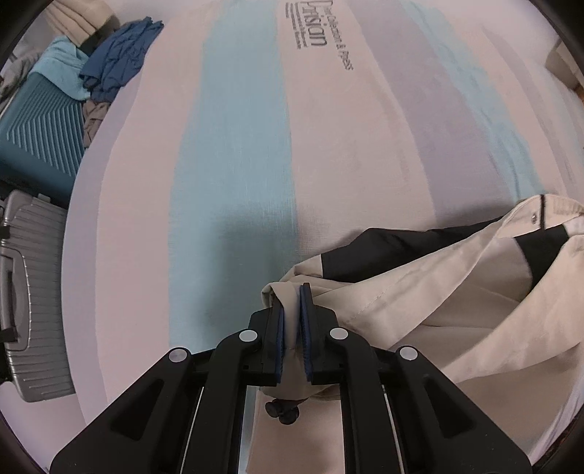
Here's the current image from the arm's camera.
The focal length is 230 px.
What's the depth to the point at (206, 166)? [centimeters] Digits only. 23.4
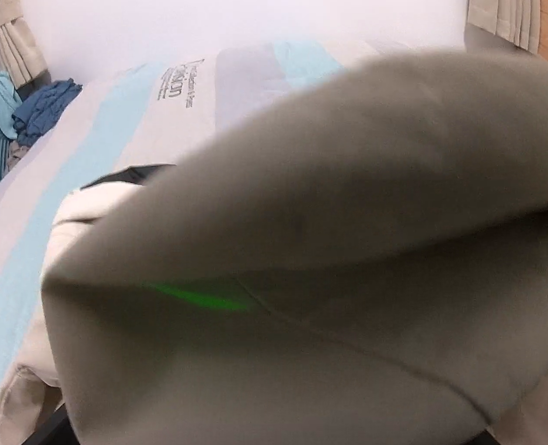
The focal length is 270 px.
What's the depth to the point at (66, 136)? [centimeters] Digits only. 43.6
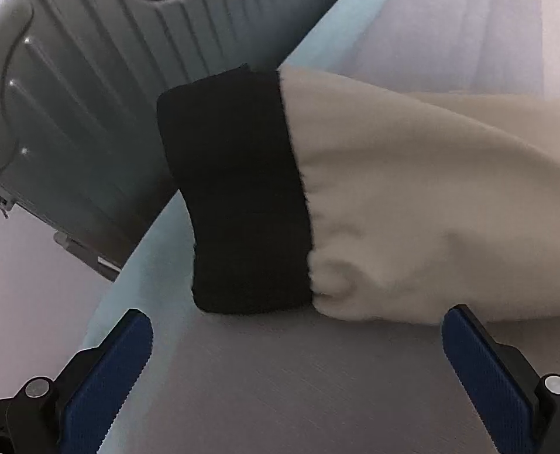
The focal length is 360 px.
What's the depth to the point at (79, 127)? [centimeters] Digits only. 18.0
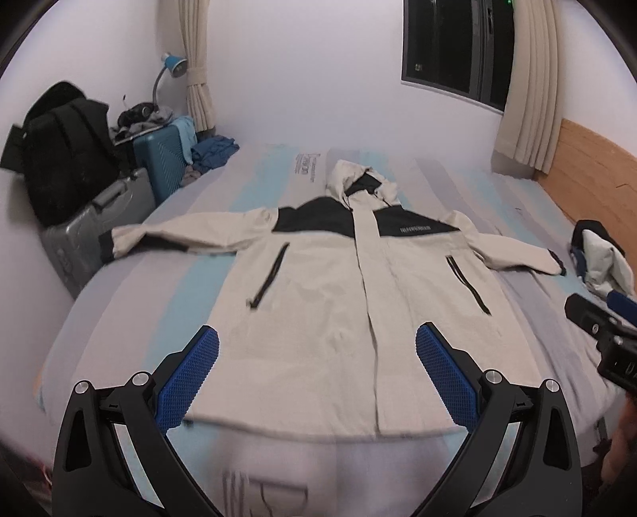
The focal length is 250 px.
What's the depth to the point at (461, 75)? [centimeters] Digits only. 88.6
